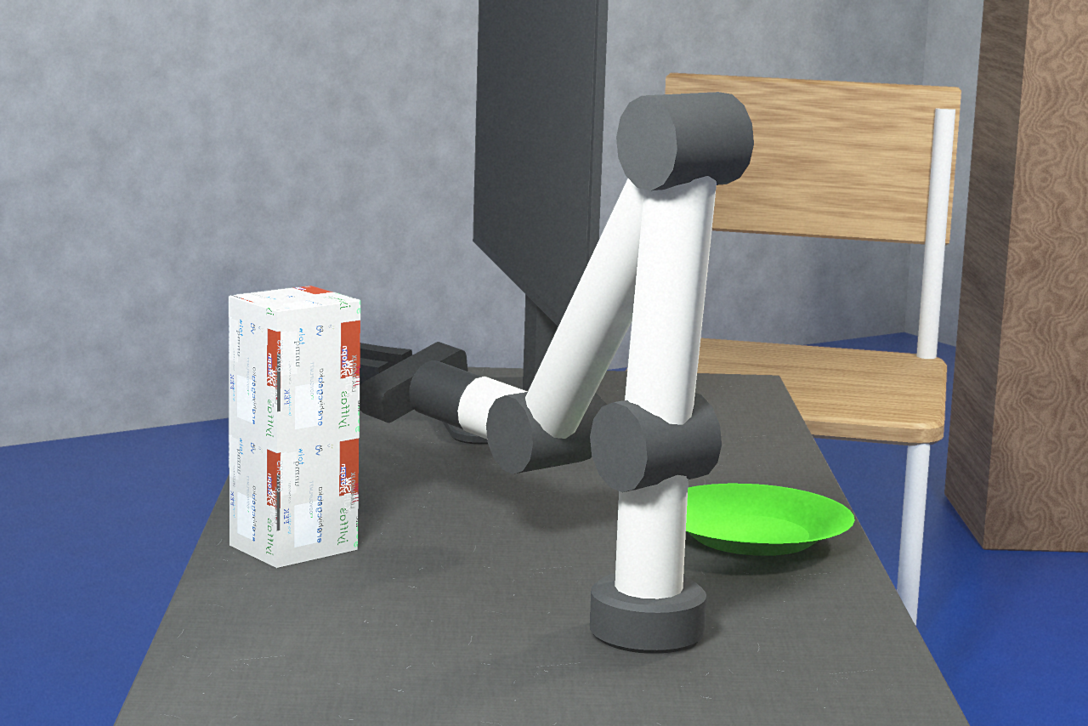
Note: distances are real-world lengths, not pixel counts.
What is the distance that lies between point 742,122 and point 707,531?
436 millimetres

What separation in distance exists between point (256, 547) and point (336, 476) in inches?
3.22

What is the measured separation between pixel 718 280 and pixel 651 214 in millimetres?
3637

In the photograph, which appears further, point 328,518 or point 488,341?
point 488,341

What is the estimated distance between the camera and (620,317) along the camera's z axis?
1.476m

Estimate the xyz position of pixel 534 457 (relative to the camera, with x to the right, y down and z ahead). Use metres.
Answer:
(-0.007, 0.073, 1.586)

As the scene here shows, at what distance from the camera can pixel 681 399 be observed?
139.4 centimetres

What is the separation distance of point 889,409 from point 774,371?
0.757 feet

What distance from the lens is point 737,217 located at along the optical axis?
118.91 inches

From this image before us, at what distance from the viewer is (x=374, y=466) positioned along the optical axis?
184.2 cm

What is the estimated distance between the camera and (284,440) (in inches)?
60.90

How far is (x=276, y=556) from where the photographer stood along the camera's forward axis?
5.129 feet

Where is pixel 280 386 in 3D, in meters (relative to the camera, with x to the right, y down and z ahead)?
(-0.195, 0.017, 1.535)

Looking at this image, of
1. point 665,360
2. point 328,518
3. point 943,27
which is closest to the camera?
point 665,360

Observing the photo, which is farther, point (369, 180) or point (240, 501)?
point (369, 180)

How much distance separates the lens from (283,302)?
5.086 feet

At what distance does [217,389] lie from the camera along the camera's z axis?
4292mm
